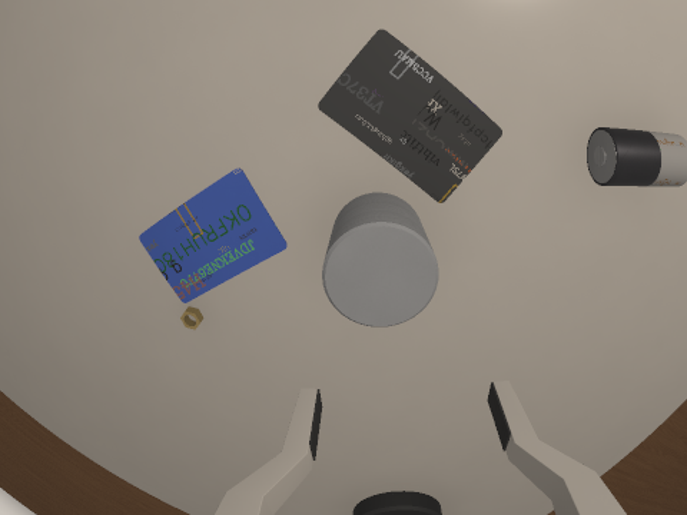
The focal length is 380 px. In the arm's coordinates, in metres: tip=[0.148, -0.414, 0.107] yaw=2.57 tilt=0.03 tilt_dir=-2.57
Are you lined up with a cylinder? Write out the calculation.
Cylinder: pixel (379, 262)
Spot straight below the gripper: (391, 276)
Gap right in the picture: about -0.008 m
Gap up in the picture: about 0.033 m
Picture right, in the arm's axes = (cos(yaw), sin(yaw)) = (cos(2.57), sin(2.57)) = (-0.841, 0.541)
Picture up, in the arm's axes = (-sin(yaw), cos(yaw)) = (-0.541, -0.841)
Move = gap right * picture right + gap up * picture up = -0.008 * (-0.841, 0.541) + 0.033 * (-0.541, -0.841) = (-0.011, -0.032) m
Goal = tip + move = (0.148, -0.414) + (-0.011, -0.032) = (0.137, -0.446) m
Distance to move = sqrt((-0.011)^2 + (-0.032)^2) = 0.034 m
Lined up (within 0.02 m)? 0.034 >= 0.02, so no
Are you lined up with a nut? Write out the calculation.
Nut: pixel (189, 321)
Spot straight below the gripper: (391, 276)
Gap right in the picture: about -0.134 m
Gap up in the picture: about -0.029 m
Picture right, in the arm's axes = (cos(yaw), sin(yaw)) = (cos(2.57), sin(2.57)) = (-0.841, 0.541)
Picture up, in the arm's axes = (-sin(yaw), cos(yaw)) = (-0.541, -0.841)
Move = gap right * picture right + gap up * picture up = -0.134 * (-0.841, 0.541) + (-0.029) * (-0.541, -0.841) = (0.128, -0.048) m
Goal = tip + move = (0.148, -0.414) + (0.128, -0.048) = (0.276, -0.462) m
Distance to move = sqrt(0.128^2 + (-0.048)^2) = 0.137 m
Lined up (within 0.02 m)? 0.137 >= 0.02, so no
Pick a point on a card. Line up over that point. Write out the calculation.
Card: pixel (410, 116)
Spot straight below the gripper: (391, 276)
Gap right in the picture: about 0.010 m
Gap up in the picture: about 0.091 m
Picture right, in the arm's axes = (cos(yaw), sin(yaw)) = (cos(2.57), sin(2.57)) = (-0.841, 0.541)
Picture up, in the arm's axes = (-sin(yaw), cos(yaw)) = (-0.541, -0.841)
Move = gap right * picture right + gap up * picture up = 0.010 * (-0.841, 0.541) + 0.091 * (-0.541, -0.841) = (-0.058, -0.071) m
Goal = tip + move = (0.148, -0.414) + (-0.058, -0.071) = (0.090, -0.485) m
Distance to move = sqrt((-0.058)^2 + (-0.071)^2) = 0.092 m
Lined up before moving (within 0.02 m)? 0.092 >= 0.02, so no
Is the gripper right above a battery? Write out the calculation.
Battery: pixel (639, 158)
Spot straight below the gripper: (391, 276)
Gap right in the picture: about 0.131 m
Gap up in the picture: about 0.079 m
Picture right, in the arm's axes = (cos(yaw), sin(yaw)) = (cos(2.57), sin(2.57)) = (-0.841, 0.541)
Picture up, in the arm's axes = (-sin(yaw), cos(yaw)) = (-0.541, -0.841)
Move = gap right * picture right + gap up * picture up = 0.131 * (-0.841, 0.541) + 0.079 * (-0.541, -0.841) = (-0.153, 0.004) m
Goal = tip + move = (0.148, -0.414) + (-0.153, 0.004) = (-0.005, -0.410) m
Distance to move = sqrt((-0.153)^2 + 0.004^2) = 0.153 m
Lined up (within 0.02 m)? 0.153 >= 0.02, so no
